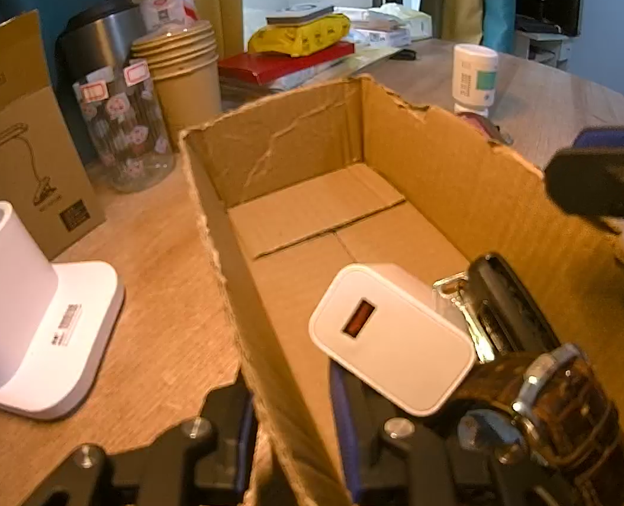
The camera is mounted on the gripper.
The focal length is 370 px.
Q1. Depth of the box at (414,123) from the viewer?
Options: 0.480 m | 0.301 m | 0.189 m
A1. 0.189 m

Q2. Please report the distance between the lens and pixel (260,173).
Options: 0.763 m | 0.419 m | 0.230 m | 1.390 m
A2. 0.230 m

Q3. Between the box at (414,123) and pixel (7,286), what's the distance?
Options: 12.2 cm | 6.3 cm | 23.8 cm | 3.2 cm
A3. 23.8 cm

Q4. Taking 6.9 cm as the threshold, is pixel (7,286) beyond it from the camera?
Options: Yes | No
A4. Yes

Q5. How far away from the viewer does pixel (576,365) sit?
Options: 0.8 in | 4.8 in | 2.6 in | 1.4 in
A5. 2.6 in

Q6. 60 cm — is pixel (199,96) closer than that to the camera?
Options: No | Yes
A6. Yes

